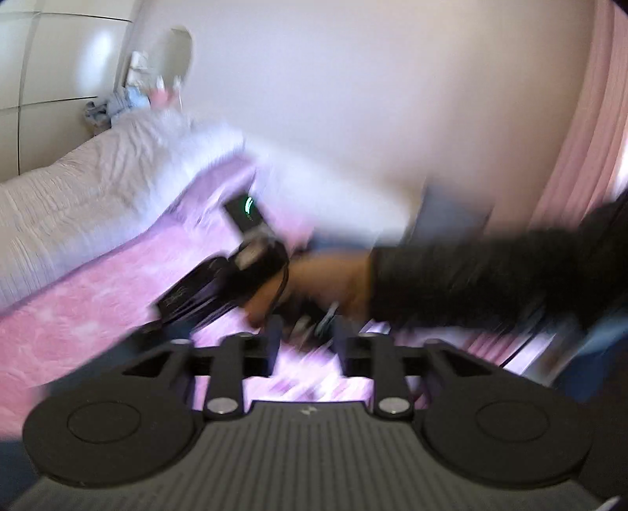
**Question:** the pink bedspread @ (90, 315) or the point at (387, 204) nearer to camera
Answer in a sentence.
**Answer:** The pink bedspread @ (90, 315) is closer.

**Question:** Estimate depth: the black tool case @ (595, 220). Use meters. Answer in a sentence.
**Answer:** This photo doesn't show any black tool case.

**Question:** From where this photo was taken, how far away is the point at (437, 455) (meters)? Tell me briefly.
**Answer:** Around 0.044 m.

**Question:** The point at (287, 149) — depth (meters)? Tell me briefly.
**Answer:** Depth: 1.314 m.

